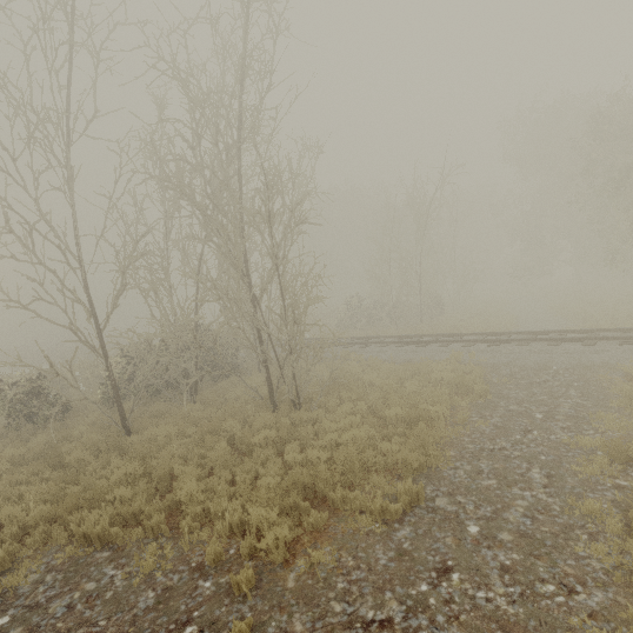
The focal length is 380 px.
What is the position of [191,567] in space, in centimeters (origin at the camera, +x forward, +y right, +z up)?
(574, -198, -399)

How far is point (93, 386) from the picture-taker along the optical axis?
66.2 feet

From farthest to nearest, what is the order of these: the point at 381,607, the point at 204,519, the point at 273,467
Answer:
the point at 273,467, the point at 204,519, the point at 381,607

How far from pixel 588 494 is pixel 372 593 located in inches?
161

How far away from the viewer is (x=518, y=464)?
733 cm

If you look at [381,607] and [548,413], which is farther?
[548,413]

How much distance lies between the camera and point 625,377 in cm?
1081

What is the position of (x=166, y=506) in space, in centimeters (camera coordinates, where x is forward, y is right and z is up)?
(747, -306, -389)

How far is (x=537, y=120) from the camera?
33443mm

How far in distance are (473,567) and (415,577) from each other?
0.80 metres

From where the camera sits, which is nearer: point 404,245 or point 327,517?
point 327,517

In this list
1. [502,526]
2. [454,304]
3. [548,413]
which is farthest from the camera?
[454,304]

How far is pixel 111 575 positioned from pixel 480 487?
21.2ft

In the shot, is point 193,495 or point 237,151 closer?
point 193,495

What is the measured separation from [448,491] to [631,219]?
63.0 feet

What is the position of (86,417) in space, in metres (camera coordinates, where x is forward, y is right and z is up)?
(14.06, -8.68, -3.84)

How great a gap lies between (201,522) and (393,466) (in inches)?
158

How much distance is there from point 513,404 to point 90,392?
19.3 m

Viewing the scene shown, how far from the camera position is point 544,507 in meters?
5.93

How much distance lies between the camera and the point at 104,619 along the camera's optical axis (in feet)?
16.3

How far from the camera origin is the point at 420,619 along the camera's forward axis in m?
4.27

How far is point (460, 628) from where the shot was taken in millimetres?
4085

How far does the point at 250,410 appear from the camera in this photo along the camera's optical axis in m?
12.6
